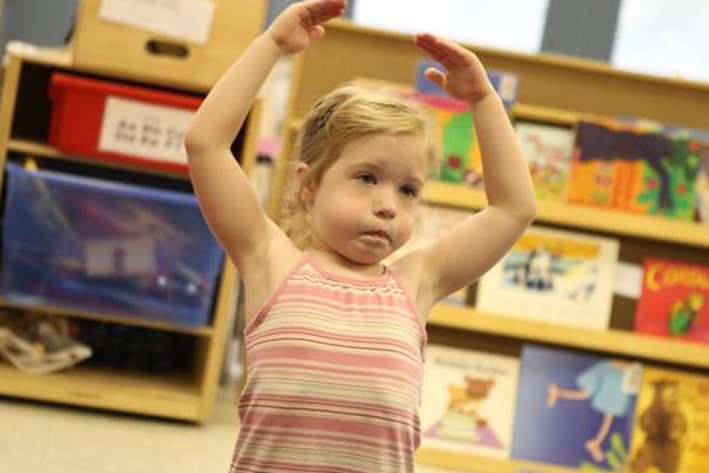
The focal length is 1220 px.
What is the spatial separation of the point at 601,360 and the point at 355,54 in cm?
95

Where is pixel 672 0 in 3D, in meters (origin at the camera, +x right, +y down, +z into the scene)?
(1.50, -1.11, 5.74)

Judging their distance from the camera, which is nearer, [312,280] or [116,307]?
[312,280]

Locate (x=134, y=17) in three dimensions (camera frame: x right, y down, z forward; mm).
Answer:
(-483, -478, 2656)

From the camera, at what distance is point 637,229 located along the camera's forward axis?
2861 mm

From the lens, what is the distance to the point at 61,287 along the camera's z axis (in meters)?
2.69

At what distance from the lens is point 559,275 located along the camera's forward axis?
9.51 feet

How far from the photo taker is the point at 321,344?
50.1 inches

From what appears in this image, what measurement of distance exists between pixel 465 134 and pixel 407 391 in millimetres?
1661

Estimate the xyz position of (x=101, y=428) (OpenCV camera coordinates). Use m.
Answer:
(-0.54, 0.41, 2.58)

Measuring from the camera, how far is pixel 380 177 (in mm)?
1323

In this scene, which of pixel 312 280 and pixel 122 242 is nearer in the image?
pixel 312 280

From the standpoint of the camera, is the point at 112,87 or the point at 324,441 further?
the point at 112,87

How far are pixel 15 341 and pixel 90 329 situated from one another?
27cm

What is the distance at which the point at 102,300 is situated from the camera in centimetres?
271

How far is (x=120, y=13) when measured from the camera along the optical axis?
2648mm

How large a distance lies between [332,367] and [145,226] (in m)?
1.53

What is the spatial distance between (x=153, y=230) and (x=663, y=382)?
1.25 m

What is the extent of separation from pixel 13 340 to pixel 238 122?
64.8 inches

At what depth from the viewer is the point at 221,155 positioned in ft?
4.25

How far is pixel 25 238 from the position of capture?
2.66 meters
